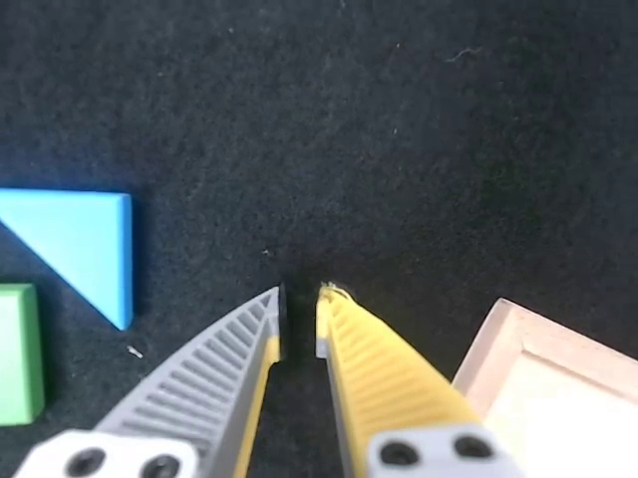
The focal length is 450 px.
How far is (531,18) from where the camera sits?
0.395 feet

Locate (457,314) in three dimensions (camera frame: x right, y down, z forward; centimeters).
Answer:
(4.3, 2.3, 13.2)

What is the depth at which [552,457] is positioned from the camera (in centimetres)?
13.8

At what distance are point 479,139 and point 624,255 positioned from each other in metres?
0.056

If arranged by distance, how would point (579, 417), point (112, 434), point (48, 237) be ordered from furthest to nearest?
point (579, 417) → point (48, 237) → point (112, 434)

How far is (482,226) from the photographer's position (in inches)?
5.06

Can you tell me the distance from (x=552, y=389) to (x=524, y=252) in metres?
0.042

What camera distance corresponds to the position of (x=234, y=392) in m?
0.088

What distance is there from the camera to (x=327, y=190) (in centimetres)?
12.3

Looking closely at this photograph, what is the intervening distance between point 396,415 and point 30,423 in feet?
0.337

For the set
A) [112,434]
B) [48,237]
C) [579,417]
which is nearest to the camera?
[112,434]

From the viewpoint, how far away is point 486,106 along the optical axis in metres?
0.123

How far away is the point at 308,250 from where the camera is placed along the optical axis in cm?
12.5

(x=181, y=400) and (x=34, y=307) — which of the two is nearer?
(x=181, y=400)

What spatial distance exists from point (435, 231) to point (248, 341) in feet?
0.198

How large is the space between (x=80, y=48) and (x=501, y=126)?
0.362 feet

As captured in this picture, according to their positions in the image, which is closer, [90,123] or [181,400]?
[181,400]

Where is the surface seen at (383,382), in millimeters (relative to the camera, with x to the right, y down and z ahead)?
(15, 30, 90)

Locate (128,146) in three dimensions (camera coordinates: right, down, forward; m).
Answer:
(-0.046, -0.022, 0.116)

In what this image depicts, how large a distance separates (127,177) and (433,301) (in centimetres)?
9.0

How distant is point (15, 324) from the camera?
0.111 metres

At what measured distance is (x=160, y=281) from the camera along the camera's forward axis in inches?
4.80

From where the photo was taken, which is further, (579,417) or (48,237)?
(579,417)
